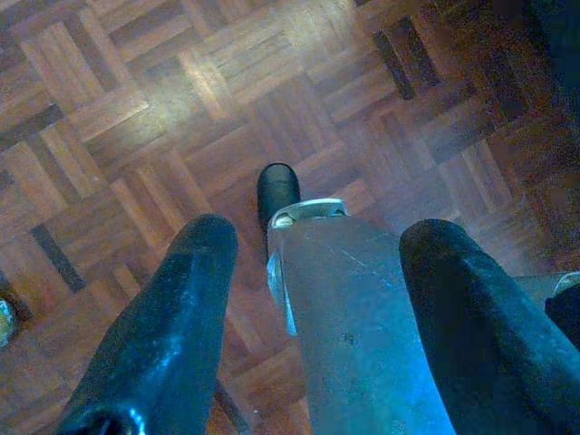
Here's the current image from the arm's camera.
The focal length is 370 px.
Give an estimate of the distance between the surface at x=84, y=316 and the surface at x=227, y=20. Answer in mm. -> 566mm
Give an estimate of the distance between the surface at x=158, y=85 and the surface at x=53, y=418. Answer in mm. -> 622mm
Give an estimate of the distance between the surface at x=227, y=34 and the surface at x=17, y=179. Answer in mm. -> 428mm
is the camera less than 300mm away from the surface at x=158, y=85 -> No
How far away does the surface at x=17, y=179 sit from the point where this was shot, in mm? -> 606mm
